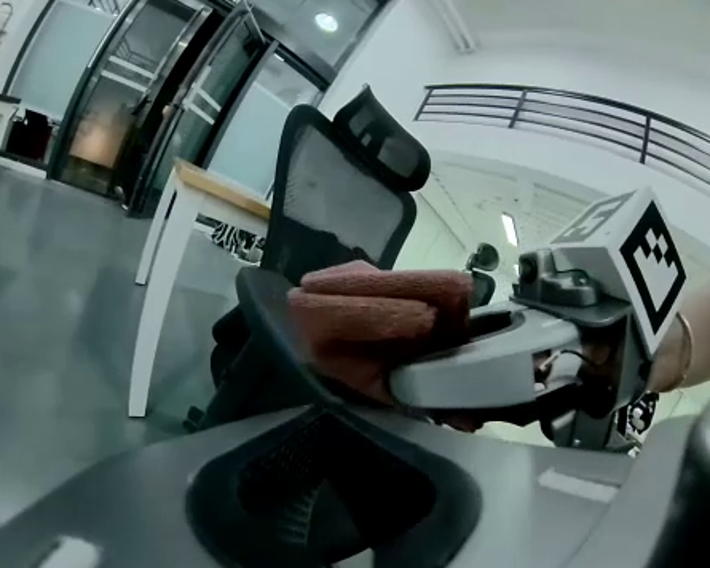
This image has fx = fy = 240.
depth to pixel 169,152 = 202 centimetres
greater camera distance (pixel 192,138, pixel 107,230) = Pixel 192,138
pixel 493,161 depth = 244 centimetres
